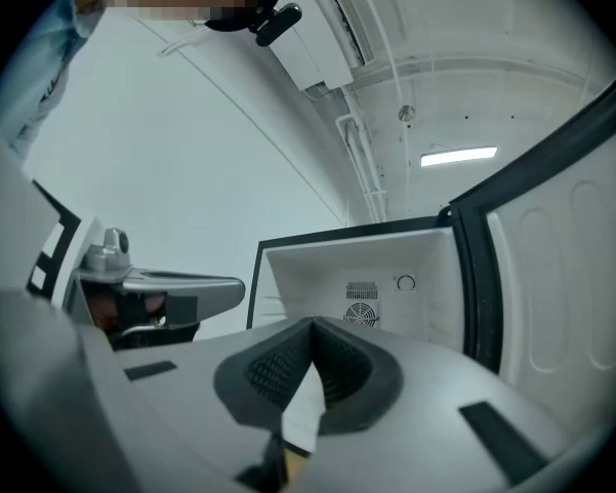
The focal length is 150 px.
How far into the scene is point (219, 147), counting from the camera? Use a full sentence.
From the lens, point (219, 147) is about 64.0cm away.
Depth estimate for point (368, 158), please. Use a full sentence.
From where the picture was taken, point (368, 158) is about 171.2cm away.
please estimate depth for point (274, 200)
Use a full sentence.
The camera sees point (274, 200) at a depth of 100.0cm.
